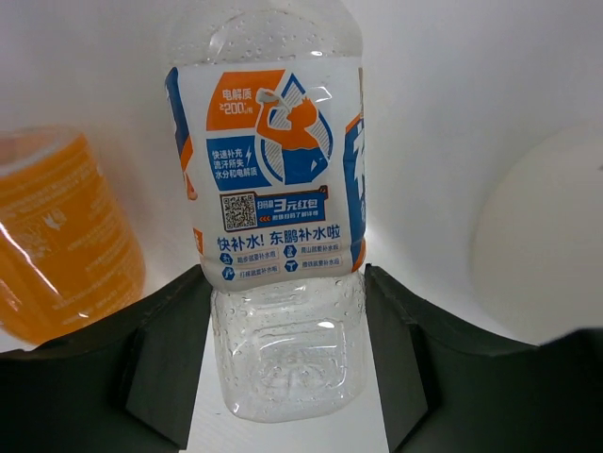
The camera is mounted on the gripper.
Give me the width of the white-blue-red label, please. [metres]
0.060 m
